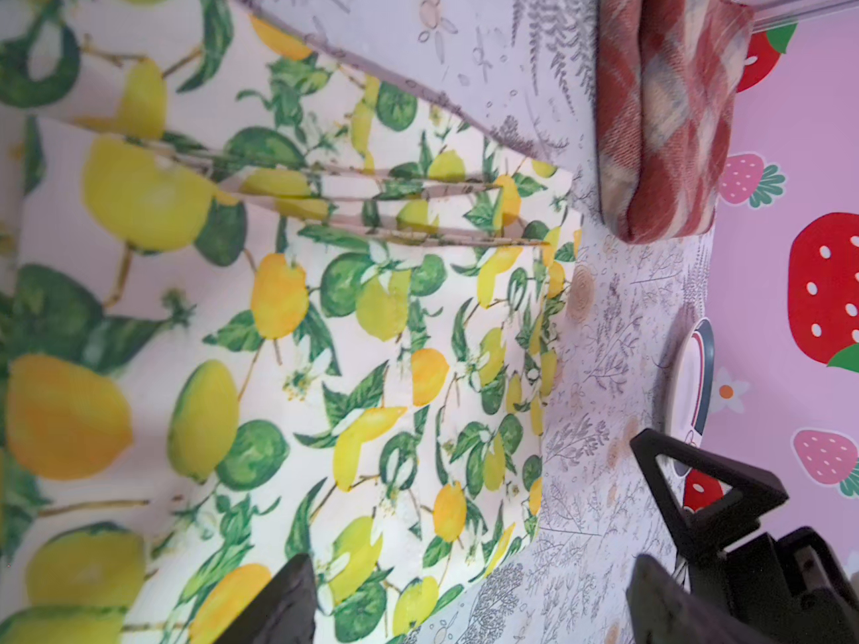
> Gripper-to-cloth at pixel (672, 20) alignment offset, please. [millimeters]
right 130 / up 123
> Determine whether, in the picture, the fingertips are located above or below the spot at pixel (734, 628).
above
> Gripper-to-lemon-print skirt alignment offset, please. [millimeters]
left 59 / up 49
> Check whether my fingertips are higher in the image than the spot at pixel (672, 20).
no
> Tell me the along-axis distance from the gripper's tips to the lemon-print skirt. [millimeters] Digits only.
41
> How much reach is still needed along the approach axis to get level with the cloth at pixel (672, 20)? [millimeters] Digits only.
271
